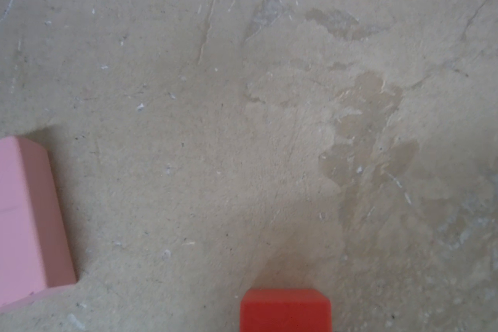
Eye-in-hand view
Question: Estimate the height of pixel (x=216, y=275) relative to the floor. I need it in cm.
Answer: 0.0 centimeters

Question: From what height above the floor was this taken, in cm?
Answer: 11.6 centimeters

